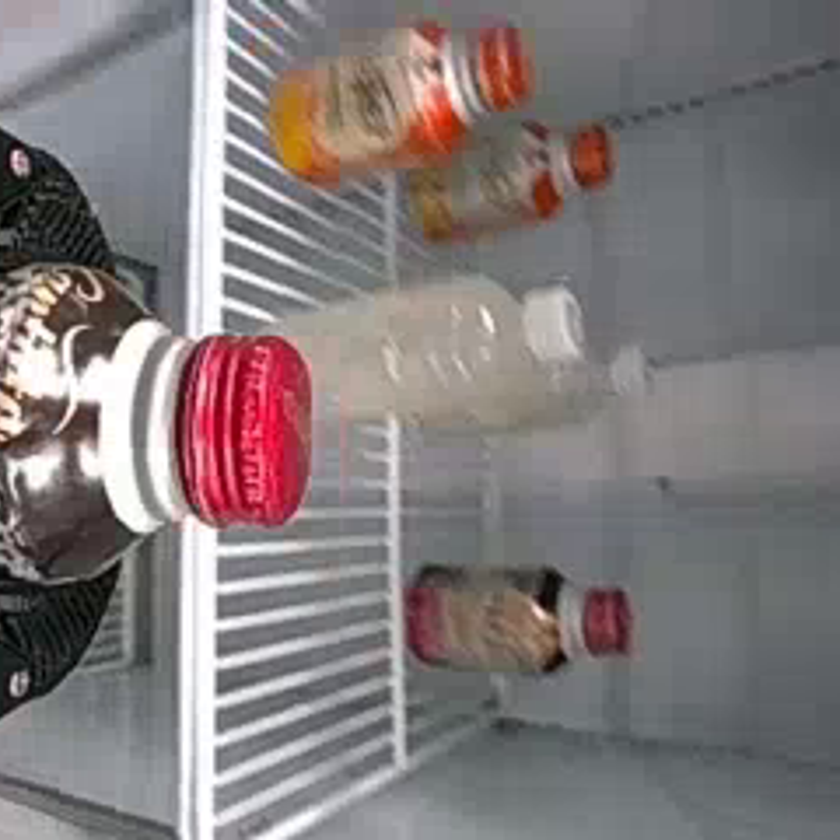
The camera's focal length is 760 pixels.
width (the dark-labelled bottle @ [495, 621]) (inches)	2.3
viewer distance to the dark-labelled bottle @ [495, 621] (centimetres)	43.7
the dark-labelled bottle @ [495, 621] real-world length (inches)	5.2
